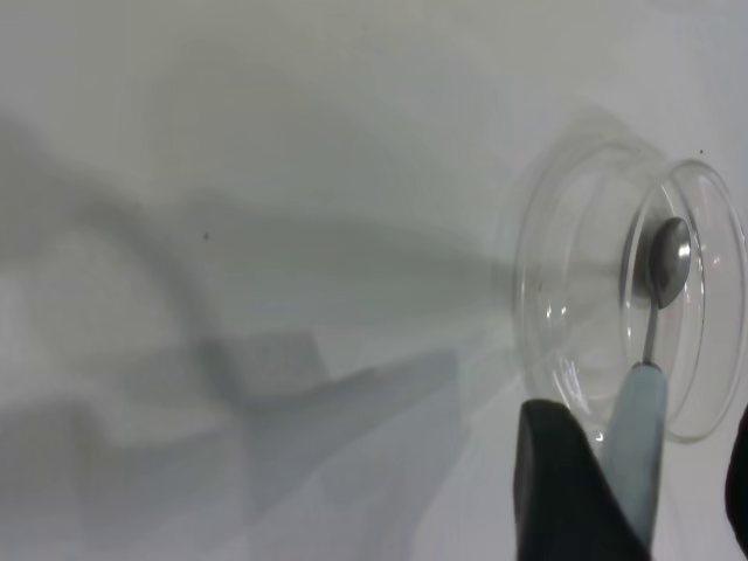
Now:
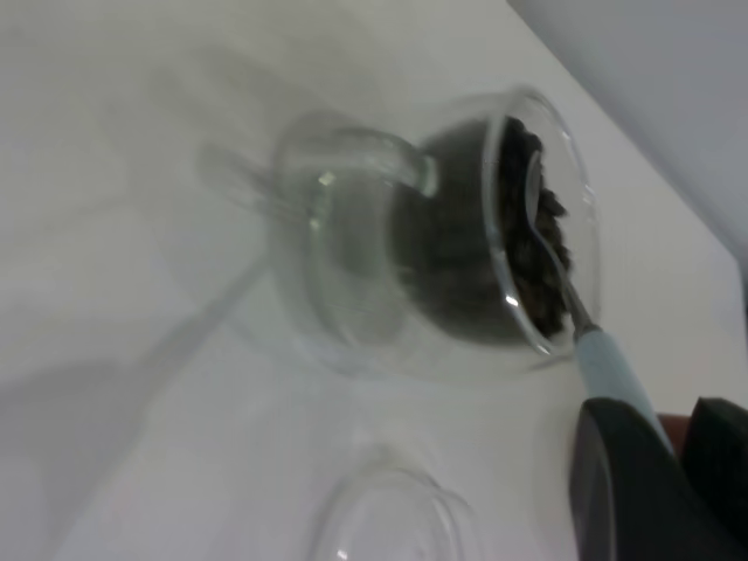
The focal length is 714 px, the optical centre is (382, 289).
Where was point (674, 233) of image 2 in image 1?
out of view
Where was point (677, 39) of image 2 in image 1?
out of view
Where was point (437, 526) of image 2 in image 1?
[676, 192]
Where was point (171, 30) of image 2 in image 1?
out of view
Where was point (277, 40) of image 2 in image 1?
out of view
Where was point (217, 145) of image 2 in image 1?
out of view
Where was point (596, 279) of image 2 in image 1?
out of view
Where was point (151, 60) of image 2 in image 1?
out of view
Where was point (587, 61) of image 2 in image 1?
out of view
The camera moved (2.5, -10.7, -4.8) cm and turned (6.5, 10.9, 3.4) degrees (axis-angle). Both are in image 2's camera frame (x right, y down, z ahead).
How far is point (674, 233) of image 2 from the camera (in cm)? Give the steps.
In image 1: out of view, so can't triangulate
Estimated depth ≈ 70.3 cm
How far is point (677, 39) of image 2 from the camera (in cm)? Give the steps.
In image 1: out of view, so can't triangulate
Estimated depth ≈ 50.2 cm
